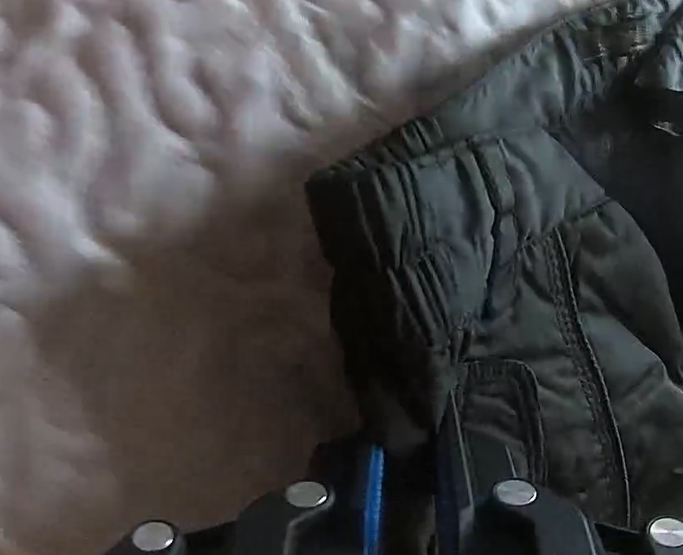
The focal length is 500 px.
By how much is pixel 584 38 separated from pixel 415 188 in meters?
0.129

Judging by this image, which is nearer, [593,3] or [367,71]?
[367,71]

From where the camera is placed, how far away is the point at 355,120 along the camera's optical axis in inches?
5.66

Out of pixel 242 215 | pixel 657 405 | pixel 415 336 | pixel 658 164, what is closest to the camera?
pixel 415 336

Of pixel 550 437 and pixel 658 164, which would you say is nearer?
pixel 550 437

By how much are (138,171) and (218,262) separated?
1.29 inches

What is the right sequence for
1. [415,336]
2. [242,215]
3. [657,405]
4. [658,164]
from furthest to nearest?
[658,164], [657,405], [242,215], [415,336]

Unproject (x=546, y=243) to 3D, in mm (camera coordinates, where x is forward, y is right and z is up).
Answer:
(149, 65, 11)

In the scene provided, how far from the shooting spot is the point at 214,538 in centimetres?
7.5

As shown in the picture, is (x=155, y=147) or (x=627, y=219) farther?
(x=627, y=219)

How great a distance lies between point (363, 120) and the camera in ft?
0.475

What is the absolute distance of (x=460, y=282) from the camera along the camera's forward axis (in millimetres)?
119

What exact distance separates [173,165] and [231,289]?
1.46 inches

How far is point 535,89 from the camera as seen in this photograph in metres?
0.159

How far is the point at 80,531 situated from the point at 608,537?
131 mm

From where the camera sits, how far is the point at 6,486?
0.105 metres

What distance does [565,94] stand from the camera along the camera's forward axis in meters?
0.167

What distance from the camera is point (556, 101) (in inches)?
6.49

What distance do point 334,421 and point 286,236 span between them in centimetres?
5.8

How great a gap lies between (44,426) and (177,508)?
0.044m

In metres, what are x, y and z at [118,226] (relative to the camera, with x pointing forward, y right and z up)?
(0.120, -0.058, 0.013)

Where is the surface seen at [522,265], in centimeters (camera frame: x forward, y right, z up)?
(14.4, 5.4, 0.4)

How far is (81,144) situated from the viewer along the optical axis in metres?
0.113
